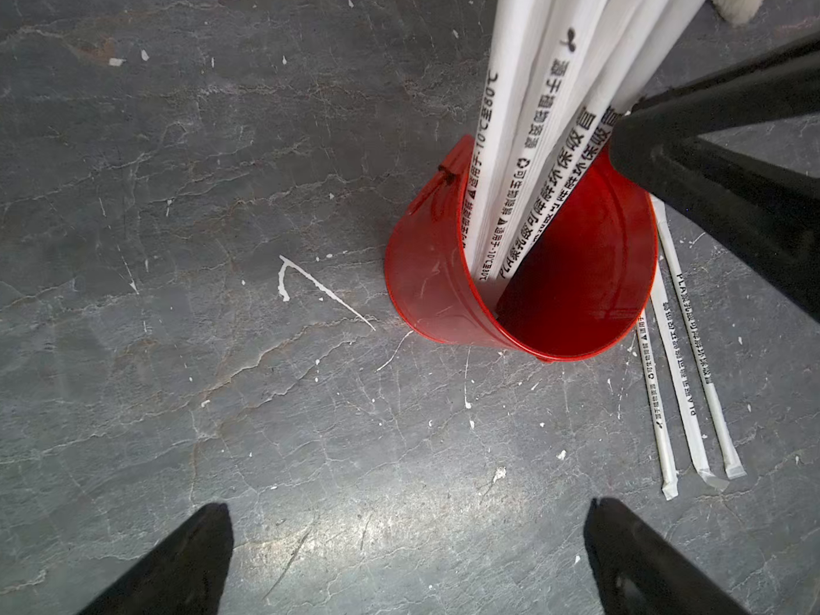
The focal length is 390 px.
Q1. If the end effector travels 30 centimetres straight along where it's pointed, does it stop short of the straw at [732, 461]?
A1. No.

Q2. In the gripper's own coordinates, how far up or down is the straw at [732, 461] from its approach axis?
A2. Down: 17.5 centimetres.

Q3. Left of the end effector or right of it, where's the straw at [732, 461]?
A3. right

